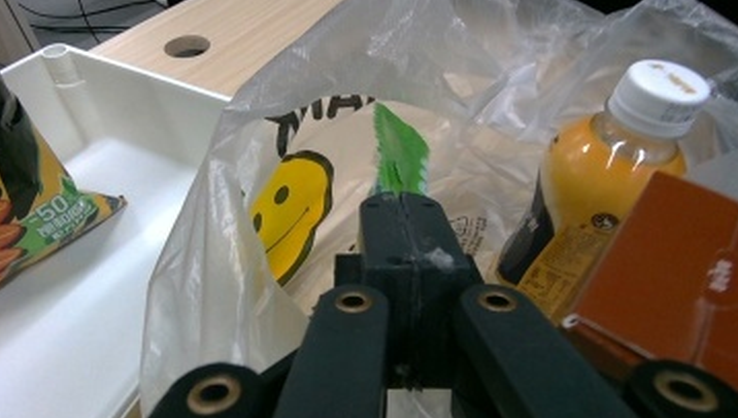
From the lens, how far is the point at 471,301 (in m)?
0.073

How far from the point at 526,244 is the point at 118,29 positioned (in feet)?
6.286

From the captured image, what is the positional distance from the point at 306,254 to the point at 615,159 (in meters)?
0.190

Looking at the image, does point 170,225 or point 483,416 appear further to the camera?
point 170,225

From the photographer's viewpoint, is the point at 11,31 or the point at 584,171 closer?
the point at 584,171

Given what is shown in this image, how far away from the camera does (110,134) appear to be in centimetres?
36.7

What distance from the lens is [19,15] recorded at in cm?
130.0

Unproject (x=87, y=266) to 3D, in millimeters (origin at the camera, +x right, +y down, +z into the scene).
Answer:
(-188, 39, 294)

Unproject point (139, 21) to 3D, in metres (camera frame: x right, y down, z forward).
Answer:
(-0.899, -0.734, 1.704)

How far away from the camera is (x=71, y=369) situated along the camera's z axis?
25.0cm

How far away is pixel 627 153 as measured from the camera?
0.607 feet

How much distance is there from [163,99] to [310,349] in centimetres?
30.3

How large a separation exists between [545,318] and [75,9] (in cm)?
211.4

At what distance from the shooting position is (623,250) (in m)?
0.089

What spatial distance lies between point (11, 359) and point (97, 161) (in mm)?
166

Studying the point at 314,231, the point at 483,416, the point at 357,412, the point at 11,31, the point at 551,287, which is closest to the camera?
the point at 357,412

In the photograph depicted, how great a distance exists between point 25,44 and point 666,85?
1.730 meters

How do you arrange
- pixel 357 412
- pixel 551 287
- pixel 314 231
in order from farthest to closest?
pixel 314 231 → pixel 551 287 → pixel 357 412

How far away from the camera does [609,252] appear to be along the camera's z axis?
0.291ft

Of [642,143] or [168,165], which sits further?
[168,165]

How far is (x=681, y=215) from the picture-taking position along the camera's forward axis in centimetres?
9.6

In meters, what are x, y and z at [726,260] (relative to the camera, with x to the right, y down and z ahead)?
(0.069, 0.010, 0.087)

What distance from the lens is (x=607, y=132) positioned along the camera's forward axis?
0.618 feet
